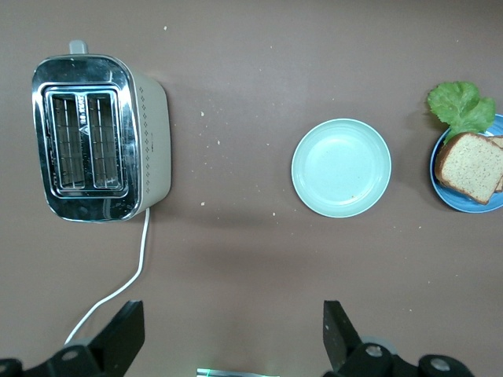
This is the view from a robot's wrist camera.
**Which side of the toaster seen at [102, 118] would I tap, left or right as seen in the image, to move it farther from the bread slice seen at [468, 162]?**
right

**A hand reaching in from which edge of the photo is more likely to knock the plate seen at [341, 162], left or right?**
right

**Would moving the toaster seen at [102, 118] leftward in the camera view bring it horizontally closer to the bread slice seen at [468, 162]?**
no

